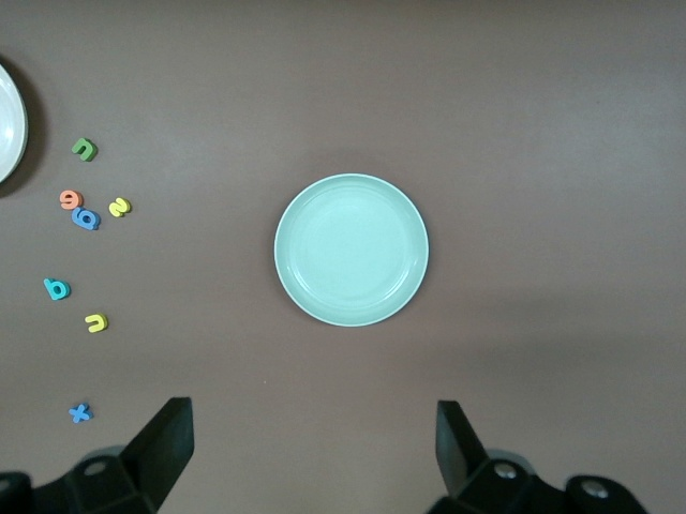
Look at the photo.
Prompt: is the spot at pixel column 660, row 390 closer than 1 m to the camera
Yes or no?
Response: yes

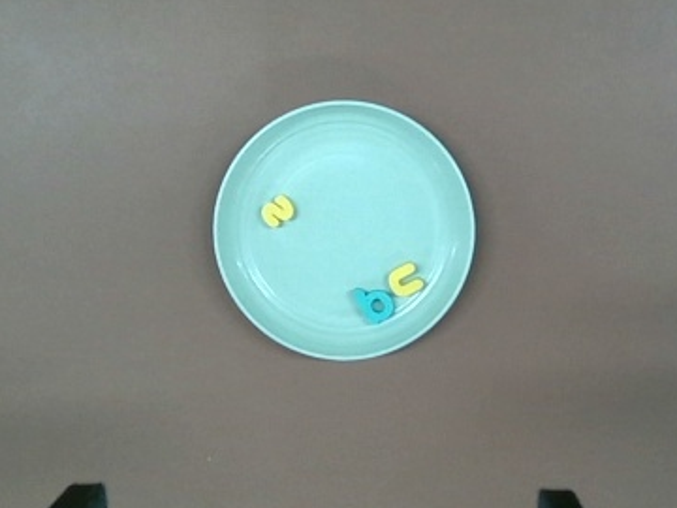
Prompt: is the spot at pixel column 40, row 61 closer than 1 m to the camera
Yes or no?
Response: yes

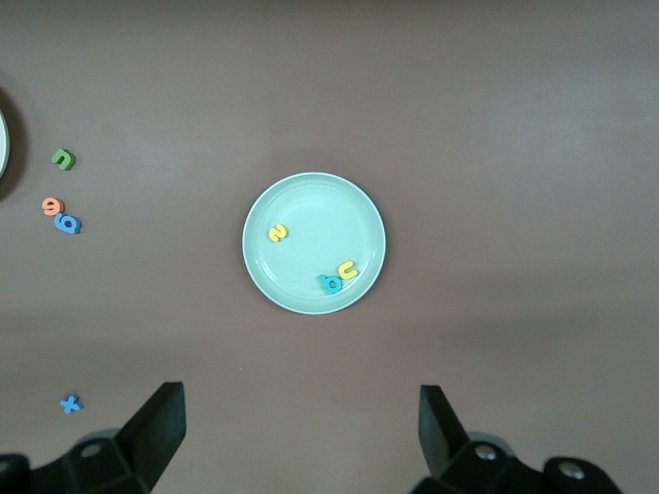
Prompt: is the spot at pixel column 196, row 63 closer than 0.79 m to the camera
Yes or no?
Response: yes

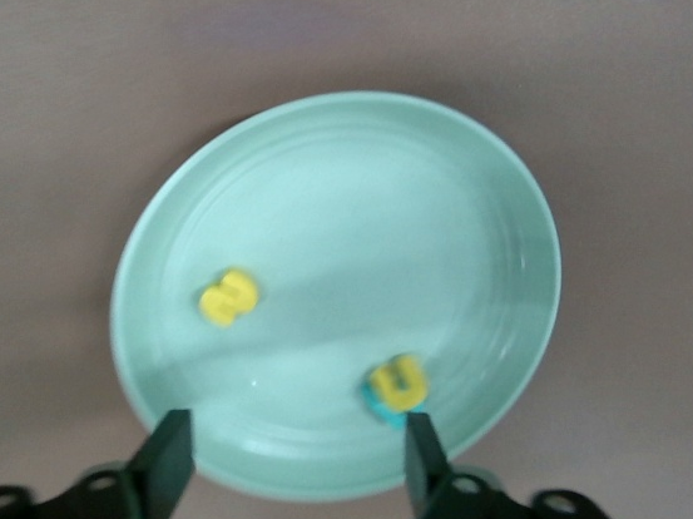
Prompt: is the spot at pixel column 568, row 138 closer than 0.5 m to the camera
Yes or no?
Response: yes

